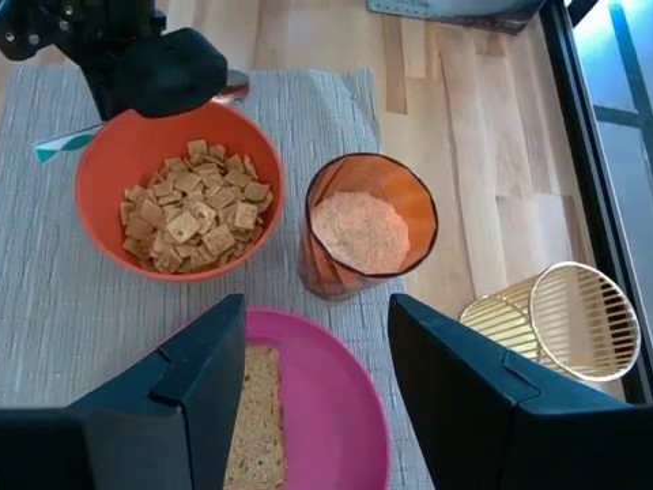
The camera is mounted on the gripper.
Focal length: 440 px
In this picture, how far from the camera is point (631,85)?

~1.850 m

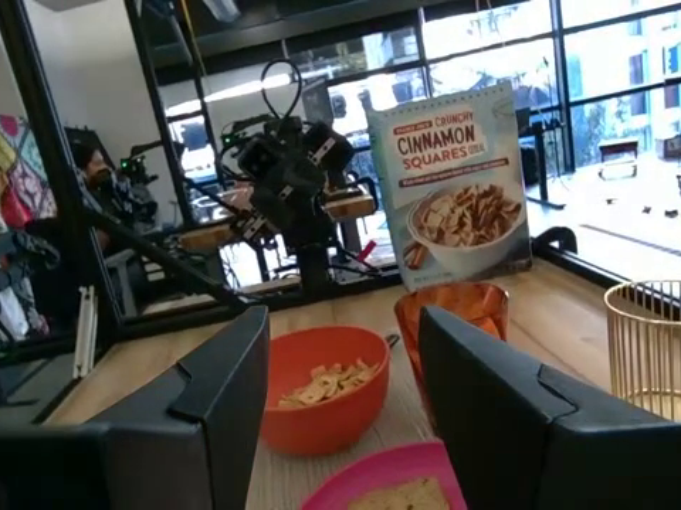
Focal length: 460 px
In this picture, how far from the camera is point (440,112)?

~0.670 m

